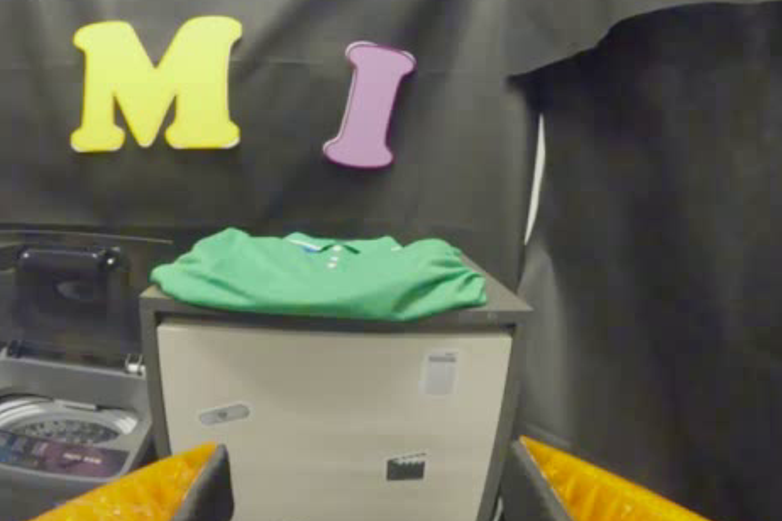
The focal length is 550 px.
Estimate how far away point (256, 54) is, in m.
1.03
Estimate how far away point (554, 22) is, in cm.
86.5
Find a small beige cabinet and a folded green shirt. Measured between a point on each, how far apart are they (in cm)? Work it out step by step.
Small beige cabinet: at (330, 486), depth ≈ 54.8 cm
Folded green shirt: at (319, 276), depth ≈ 55.9 cm
Offset in the image plane ≈ 27.2 cm
Depth offset = 55.9 − 54.8 = 1.1 cm
Total distance = √(offset in the image plane² + depth offset²) = √(27.2² + 1.1²) = 27.2 cm
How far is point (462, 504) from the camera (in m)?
0.57
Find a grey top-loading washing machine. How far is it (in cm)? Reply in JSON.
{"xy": [27, 438], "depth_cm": 56.2}
